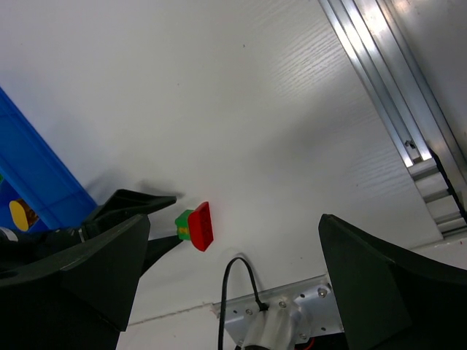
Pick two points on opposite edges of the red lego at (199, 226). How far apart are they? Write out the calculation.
Physical size ≈ 3.2 cm
Edge pixels: (189, 228), (211, 225)
Apparent size = √((211 - 189)² + (228 - 225)²) = 22 px
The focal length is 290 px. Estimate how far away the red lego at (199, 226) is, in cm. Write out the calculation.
Distance = focal length · physical size / apparent size = 290 · 3.2 / 22 = 42.2 cm
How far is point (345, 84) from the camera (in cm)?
29.1
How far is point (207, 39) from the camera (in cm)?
32.4
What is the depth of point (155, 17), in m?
0.336
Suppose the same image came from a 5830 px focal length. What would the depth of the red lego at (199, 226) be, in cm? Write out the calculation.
Distance = focal length · physical size / apparent size = 5830 · 3.2 / 22 = 848.0 cm
